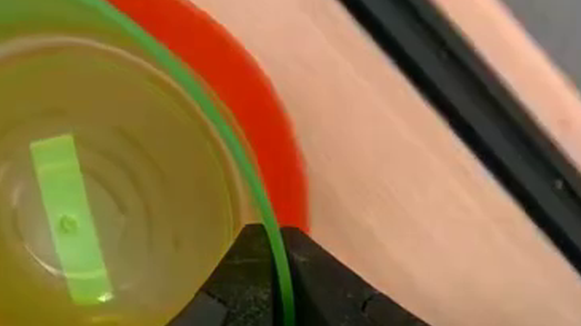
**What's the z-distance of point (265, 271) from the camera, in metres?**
0.083 meters

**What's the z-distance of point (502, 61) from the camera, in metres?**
0.225 meters

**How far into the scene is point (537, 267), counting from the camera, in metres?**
0.198 meters

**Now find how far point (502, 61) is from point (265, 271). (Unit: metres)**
0.179 meters

